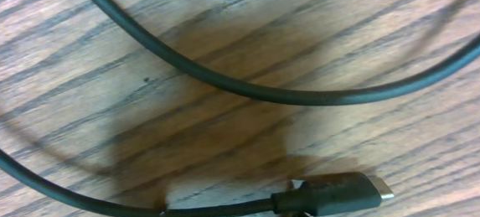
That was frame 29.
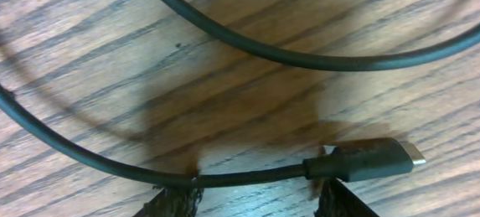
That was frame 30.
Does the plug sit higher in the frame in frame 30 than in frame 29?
yes
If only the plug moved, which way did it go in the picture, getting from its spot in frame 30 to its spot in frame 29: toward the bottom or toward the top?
toward the bottom
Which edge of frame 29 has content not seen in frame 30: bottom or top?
top
